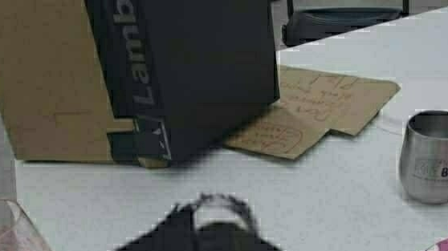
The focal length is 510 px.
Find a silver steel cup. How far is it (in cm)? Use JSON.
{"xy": [428, 156], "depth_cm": 61.5}
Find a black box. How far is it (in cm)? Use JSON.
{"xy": [180, 71], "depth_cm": 70.9}
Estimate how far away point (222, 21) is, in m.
0.744
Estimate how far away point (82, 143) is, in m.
0.810
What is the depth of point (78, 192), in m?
0.782
